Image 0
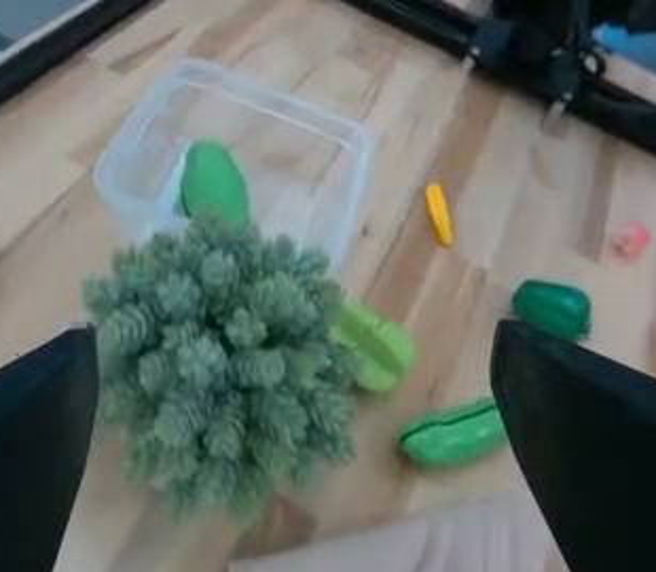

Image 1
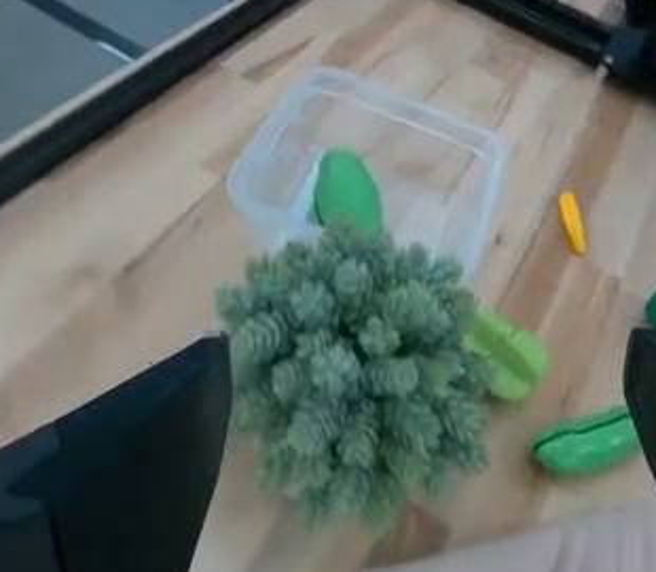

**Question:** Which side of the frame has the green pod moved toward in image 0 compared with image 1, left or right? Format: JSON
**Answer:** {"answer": "left"}

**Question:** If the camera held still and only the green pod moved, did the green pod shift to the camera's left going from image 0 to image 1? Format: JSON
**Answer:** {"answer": "no"}

